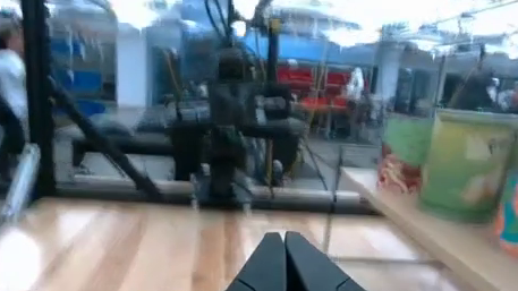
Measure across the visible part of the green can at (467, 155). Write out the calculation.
True size ≈ 10.0 cm
Edge pixels: (453, 219), (478, 112)
Size in pixels = √((478 - 453)² + (219 - 112)²) = 110 px
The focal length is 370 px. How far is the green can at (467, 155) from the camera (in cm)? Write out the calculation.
Depth = focal length × true size / size in pixels = 370 × 10.0 / 110 = 33.6 cm
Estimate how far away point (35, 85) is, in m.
0.686
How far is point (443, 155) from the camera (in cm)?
34.5
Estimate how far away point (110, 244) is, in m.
0.574
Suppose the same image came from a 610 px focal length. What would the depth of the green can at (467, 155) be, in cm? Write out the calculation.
Depth = focal length × true size / size in pixels = 610 × 10.0 / 110 = 55.5 cm
